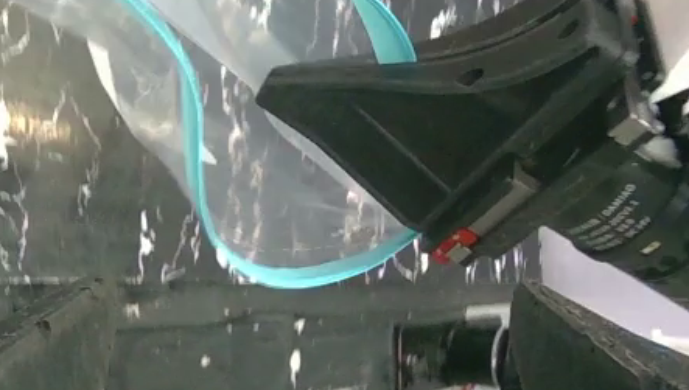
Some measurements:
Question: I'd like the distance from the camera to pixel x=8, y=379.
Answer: I'd say 94 millimeters.

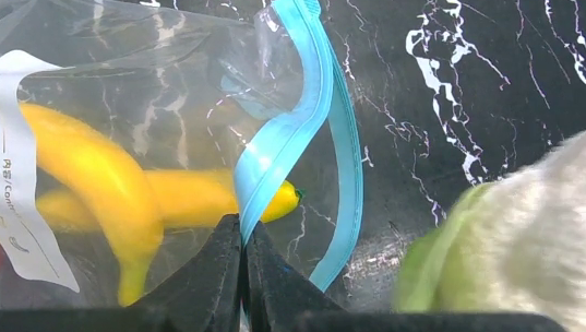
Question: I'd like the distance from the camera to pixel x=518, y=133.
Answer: I'd say 382 millimeters.

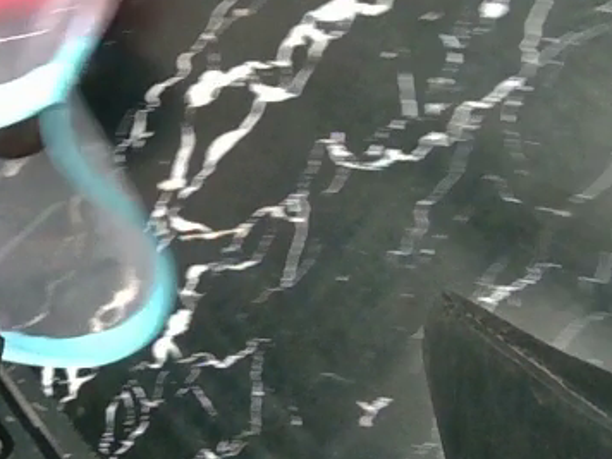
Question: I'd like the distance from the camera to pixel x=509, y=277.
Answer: I'd say 286 millimeters.

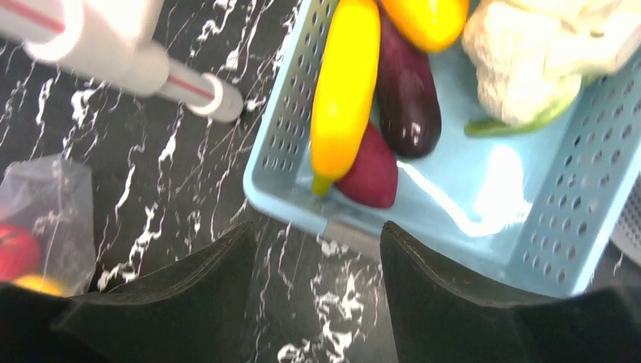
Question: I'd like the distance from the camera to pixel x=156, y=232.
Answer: I'd say 335 millimeters.

